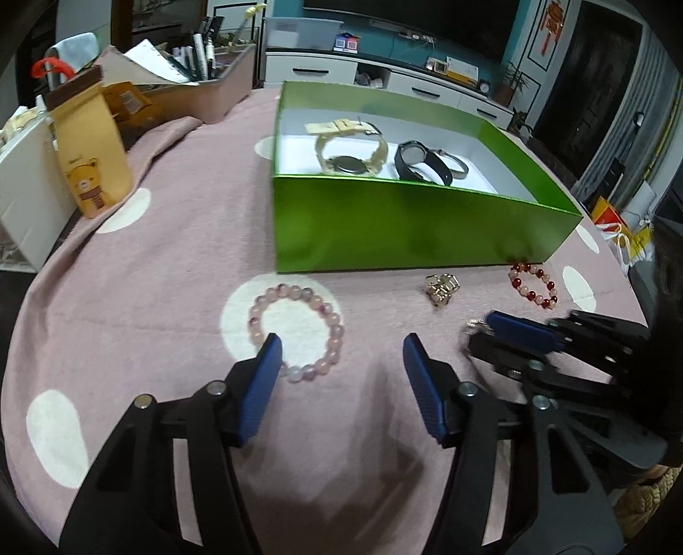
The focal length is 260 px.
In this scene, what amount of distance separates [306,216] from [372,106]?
219mm

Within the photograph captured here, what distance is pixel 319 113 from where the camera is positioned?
264 mm

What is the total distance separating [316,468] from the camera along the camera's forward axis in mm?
102

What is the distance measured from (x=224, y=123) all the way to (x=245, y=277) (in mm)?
268

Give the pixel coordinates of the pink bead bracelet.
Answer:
[296,331]

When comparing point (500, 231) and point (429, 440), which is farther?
point (500, 231)

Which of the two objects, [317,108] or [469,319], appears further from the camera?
[317,108]

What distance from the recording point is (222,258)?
167 mm

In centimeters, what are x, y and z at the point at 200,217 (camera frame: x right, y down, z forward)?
(-11.2, -4.2, 18.5)

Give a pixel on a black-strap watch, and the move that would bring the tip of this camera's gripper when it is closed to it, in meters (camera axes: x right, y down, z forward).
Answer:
[421,164], offset (0.097, -0.164, 0.161)

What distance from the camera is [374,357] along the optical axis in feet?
0.473

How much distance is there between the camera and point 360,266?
17.5 centimetres

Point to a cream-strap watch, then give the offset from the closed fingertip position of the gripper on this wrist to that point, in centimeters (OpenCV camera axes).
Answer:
(348, 149), offset (0.8, -17.4, 14.9)

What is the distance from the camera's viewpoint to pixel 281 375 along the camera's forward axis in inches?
5.09

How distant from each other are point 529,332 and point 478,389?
0.311 ft

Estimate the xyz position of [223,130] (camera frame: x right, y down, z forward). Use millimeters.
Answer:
(-153, -181, 280)

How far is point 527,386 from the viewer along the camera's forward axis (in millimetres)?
94

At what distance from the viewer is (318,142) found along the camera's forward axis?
7.98 inches

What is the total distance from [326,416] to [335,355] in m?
0.034

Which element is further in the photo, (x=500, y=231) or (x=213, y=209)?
(x=213, y=209)
